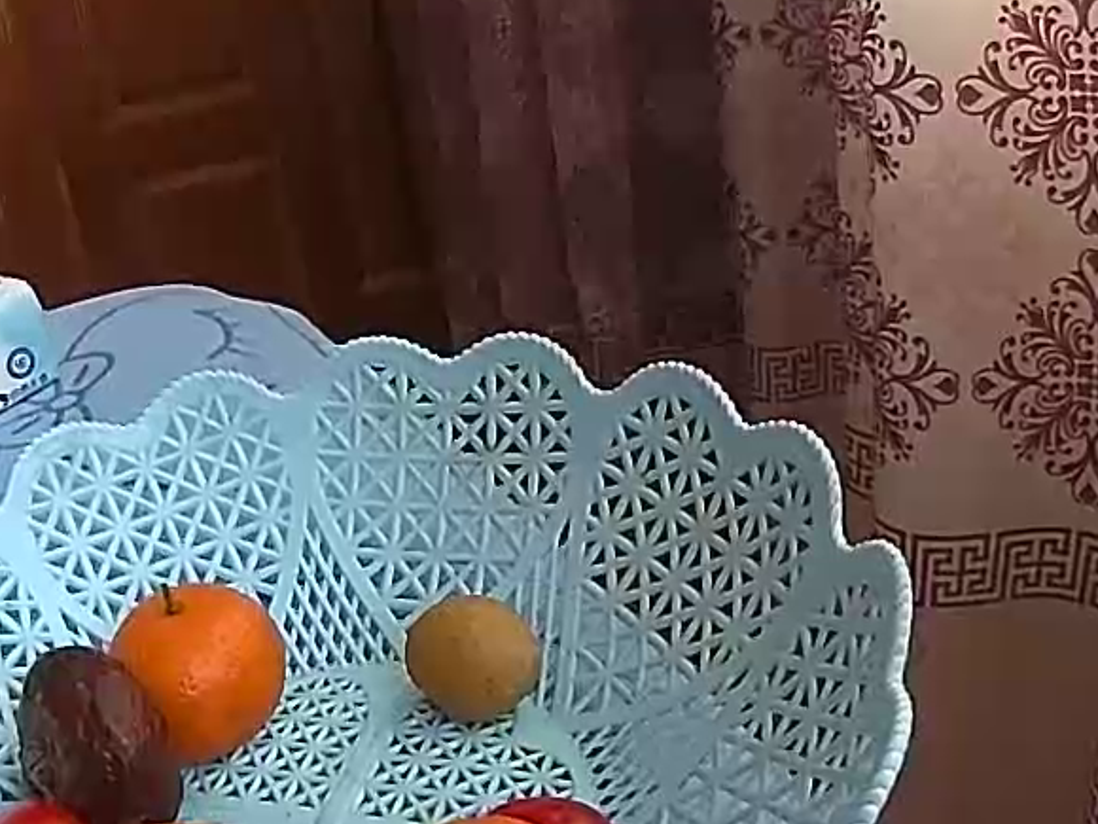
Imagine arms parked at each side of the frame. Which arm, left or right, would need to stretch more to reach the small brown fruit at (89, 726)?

right

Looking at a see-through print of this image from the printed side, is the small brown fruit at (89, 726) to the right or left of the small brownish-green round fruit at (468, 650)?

left

